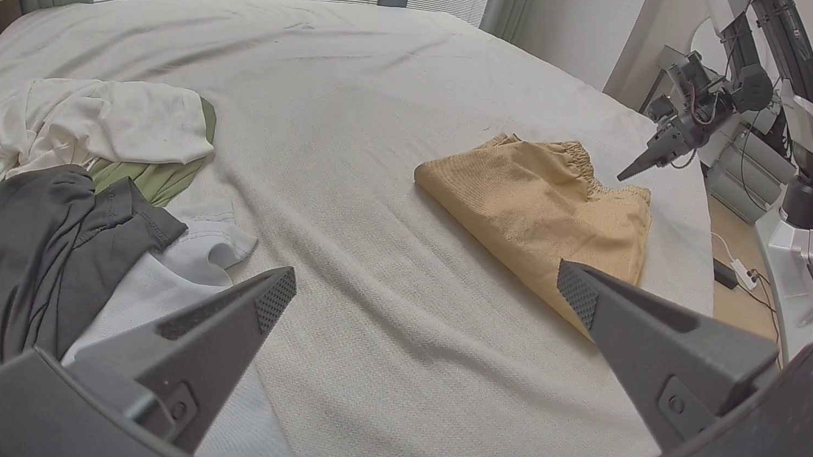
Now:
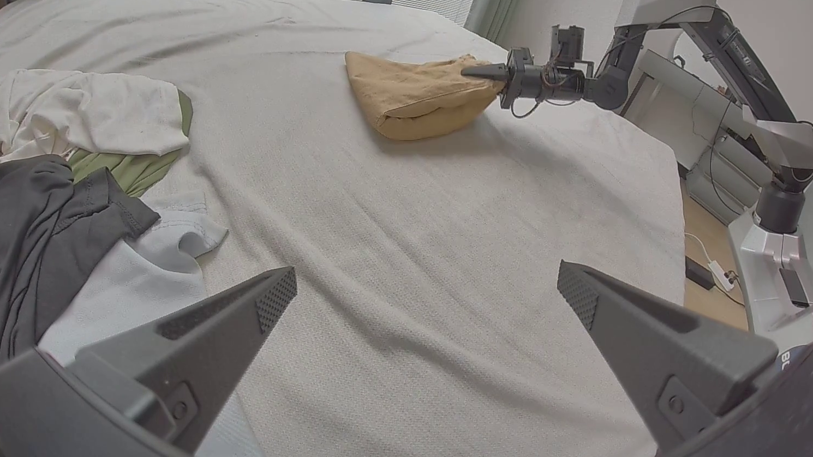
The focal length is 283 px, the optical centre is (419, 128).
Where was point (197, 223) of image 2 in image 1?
[226, 234]
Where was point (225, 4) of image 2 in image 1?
[242, 11]
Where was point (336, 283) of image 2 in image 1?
[373, 292]
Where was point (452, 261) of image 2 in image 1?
[487, 266]
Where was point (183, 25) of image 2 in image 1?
[201, 32]
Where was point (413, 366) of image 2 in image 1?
[455, 375]
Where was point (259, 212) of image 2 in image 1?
[290, 221]
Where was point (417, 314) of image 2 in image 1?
[456, 322]
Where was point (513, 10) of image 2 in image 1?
[527, 9]
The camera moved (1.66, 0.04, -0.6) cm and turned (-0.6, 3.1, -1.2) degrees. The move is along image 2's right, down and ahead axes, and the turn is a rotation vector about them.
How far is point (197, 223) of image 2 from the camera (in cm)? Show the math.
Same point in image 1: (226, 234)
Lens distortion: too large to triangulate
Depth by eye ≈ 17.9 cm
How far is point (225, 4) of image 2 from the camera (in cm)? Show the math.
Same point in image 1: (242, 11)
Lens distortion: too large to triangulate
Depth by eye ≈ 68.0 cm
